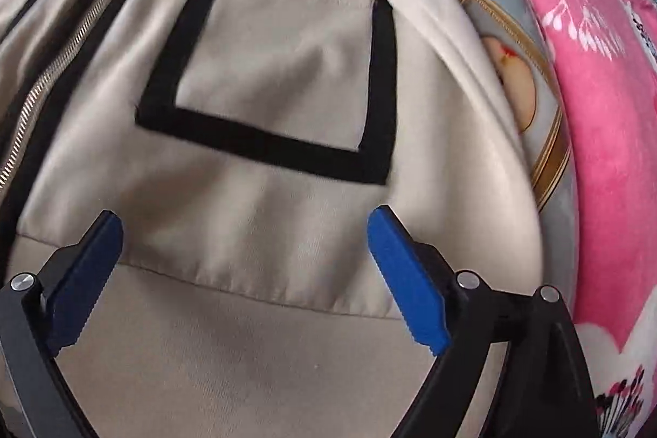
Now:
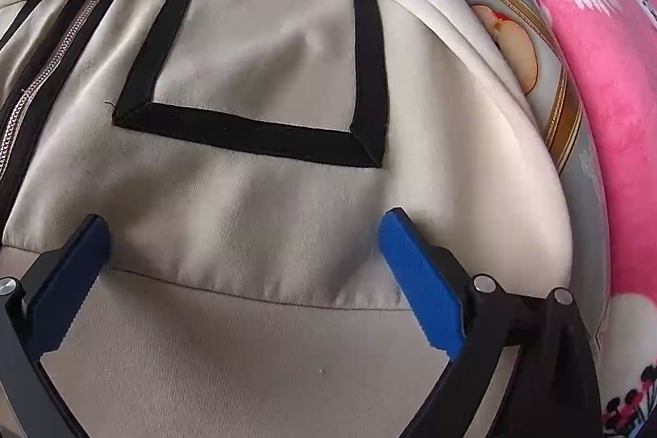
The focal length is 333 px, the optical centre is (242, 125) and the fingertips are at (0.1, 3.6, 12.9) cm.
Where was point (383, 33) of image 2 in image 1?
[397, 56]
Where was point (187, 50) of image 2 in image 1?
[209, 54]
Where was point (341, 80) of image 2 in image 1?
[354, 99]
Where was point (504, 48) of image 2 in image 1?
[507, 85]
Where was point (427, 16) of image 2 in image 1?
[439, 45]
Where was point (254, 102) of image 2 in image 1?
[272, 115]
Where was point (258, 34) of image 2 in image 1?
[279, 44]
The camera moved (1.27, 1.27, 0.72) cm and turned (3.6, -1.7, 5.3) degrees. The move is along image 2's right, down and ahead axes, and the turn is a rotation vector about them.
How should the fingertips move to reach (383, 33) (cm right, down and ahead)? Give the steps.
Match in image 1: (397, 56)
Lens distortion: significant, but it mostly cancels in the depth
Corrected for the turn = (397, 56) rotated by (-3.6, 1.7, -5.3) degrees = (401, 62)
Shift in y = 62 - 33 = 29 px
Pixels from centre = 62 - 125 = -63 px
Depth = (focal length * move down - pixels from centre * move ahead) / shift = (333 * 1.27 - (-63) * 0.72) / 29 = (422.91 - (-45.36)) / 29 = 468.27 / 29 = 16.1 cm
Right of the camera ~ 7.5 cm
Down from the camera ~ -4.9 cm
From the fingertips = (right, down, depth) - fingertips = (7.5, -4.9, 16.1) - (0.1, 3.6, 12.9) = (7.4, -8.5, 3.2) cm
Would the fingertips close on that exact spot? no
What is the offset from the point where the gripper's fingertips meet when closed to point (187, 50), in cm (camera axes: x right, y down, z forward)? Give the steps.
Match in image 1: (209, 54)
Lens distortion: small
Corrected for the turn = (209, 54) rotated by (-3.6, 1.7, -5.3) degrees = (214, 79)
Shift in y = 79 - 50 = 29 px
Pixels from centre = 79 - 125 = -46 px
Depth = (focal length * move down - pixels from centre * move ahead) / shift = (333 * 1.27 - (-46) * 0.72) / 29 = (422.91 - (-33.12)) / 29 = 456.03 / 29 = 15.7 cm
Right of the camera = (x - centre x) * depth / focal length = (187 - 242) * 15.7 / 333 = -2.6 cm
Down from the camera = (y - centre y) * depth / focal length = (50 - 125) * 15.7 / 333 = -3.5 cm
From the fingertips = (right, down, depth) - fingertips = (-2.6, -3.5, 15.7) - (0.1, 3.6, 12.9) = (-2.7, -7.1, 2.8) cm
Would the fingertips close on that exact spot? no
